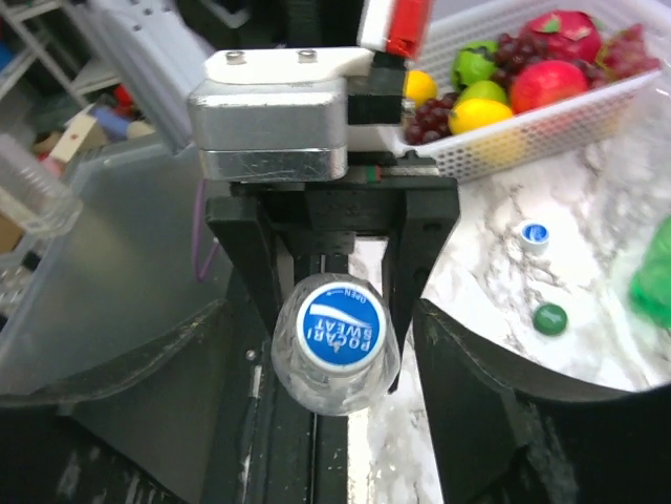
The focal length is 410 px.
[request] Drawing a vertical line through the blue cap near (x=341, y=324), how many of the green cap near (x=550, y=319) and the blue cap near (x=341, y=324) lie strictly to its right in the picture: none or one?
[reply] One.
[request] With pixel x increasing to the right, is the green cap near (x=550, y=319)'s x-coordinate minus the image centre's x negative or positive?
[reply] Positive.
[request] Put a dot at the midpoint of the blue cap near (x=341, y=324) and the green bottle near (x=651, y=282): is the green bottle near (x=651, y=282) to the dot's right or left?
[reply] Right.
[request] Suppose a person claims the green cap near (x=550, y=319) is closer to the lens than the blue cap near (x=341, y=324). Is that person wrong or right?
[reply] Wrong.
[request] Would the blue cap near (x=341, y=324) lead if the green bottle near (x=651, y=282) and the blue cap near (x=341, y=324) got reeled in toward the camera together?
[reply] Yes.
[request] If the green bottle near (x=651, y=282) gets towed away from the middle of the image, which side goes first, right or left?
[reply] Right.
